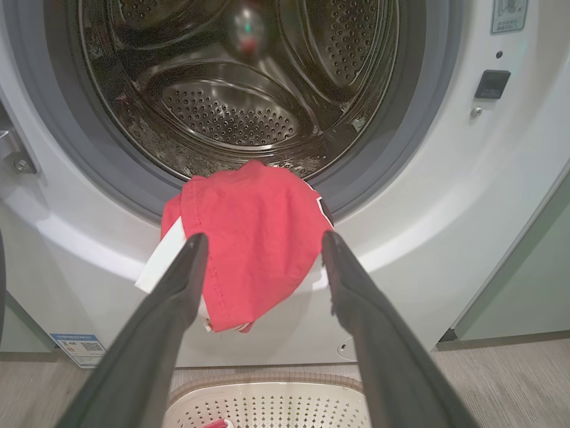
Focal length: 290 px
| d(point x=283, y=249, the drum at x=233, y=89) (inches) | 16.7 |
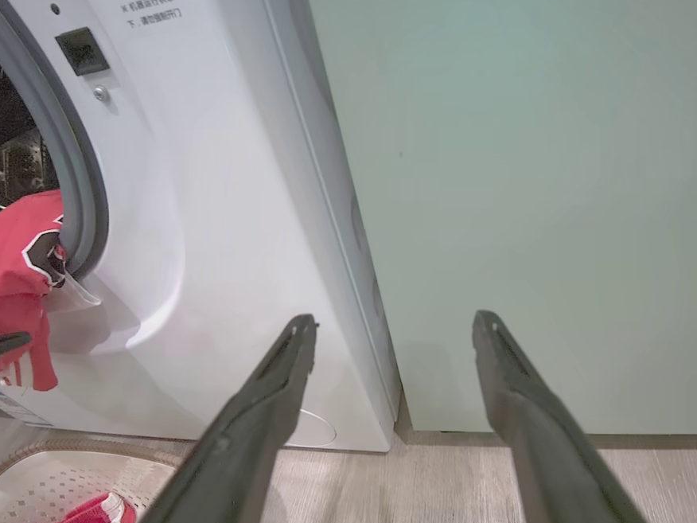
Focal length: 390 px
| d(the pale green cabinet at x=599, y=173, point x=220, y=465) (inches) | 8.8 |
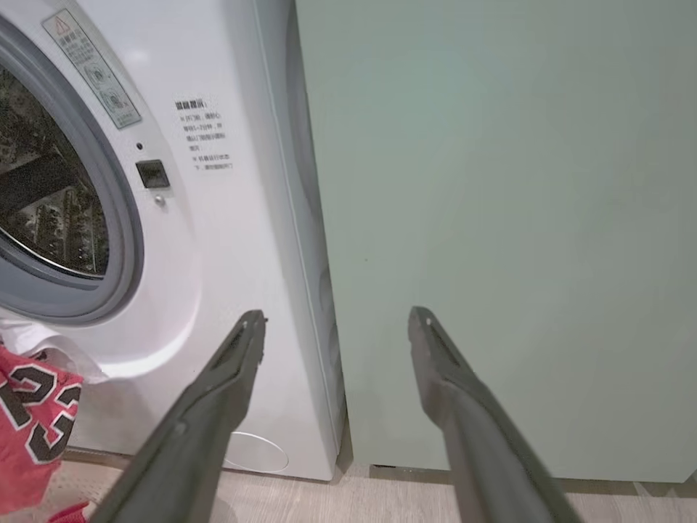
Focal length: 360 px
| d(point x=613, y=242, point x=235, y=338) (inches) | 11.1 |
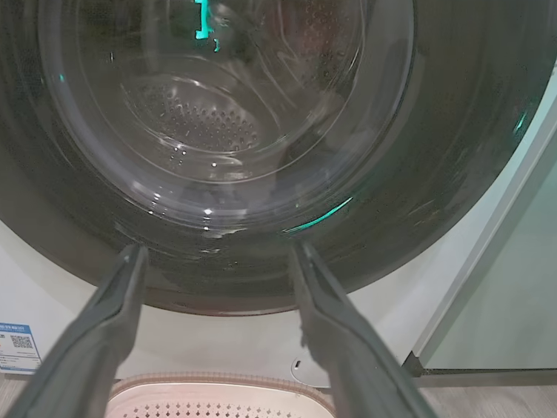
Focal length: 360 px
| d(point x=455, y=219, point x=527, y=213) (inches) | 5.6 |
